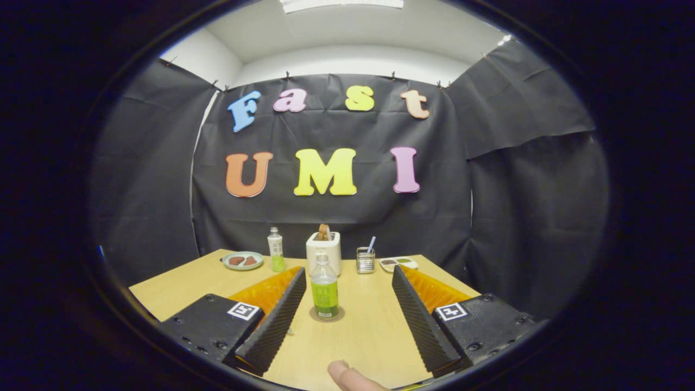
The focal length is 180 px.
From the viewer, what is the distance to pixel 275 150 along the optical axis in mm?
909

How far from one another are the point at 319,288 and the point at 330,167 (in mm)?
739

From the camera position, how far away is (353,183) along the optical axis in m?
0.95

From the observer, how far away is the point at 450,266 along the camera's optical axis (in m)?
0.92

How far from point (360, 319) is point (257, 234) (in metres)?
0.77

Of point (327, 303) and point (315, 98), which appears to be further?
point (315, 98)

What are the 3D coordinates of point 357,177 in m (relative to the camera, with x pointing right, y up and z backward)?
(0.028, 0.136, -0.951)

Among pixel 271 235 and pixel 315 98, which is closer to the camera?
pixel 271 235

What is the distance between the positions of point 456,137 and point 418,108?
340 millimetres

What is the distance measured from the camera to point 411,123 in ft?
3.24

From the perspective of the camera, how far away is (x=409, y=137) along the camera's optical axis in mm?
979

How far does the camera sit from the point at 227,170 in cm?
86.4

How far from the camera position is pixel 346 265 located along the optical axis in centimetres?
77.2

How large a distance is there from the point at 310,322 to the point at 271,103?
4.343 ft

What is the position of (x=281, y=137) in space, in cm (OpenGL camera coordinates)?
(-41.8, 41.6, -91.4)

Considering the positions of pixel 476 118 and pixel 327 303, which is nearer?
pixel 327 303

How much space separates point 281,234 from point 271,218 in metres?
0.12

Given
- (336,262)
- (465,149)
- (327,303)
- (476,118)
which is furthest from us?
(465,149)

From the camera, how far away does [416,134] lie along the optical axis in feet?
3.19

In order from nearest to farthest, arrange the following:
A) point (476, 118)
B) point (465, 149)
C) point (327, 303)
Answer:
point (327, 303) < point (476, 118) < point (465, 149)

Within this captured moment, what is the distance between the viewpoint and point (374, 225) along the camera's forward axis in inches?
37.07

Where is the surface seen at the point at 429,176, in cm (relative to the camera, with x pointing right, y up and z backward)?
(46.0, 15.7, -97.1)

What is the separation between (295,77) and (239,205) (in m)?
1.10
